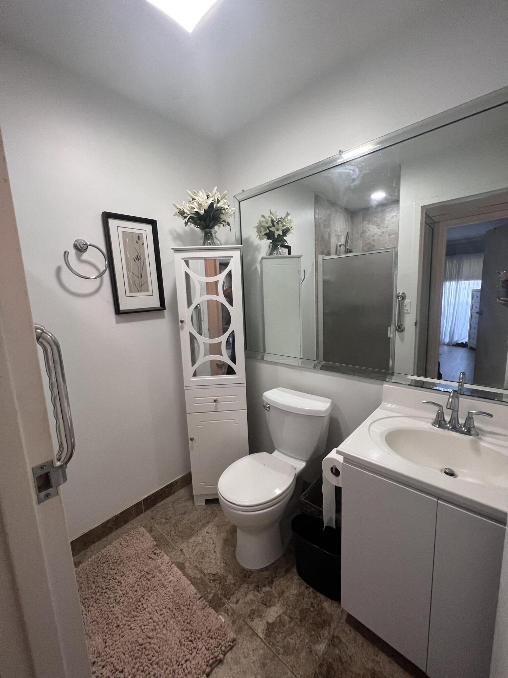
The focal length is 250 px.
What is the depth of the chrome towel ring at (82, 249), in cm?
130.2
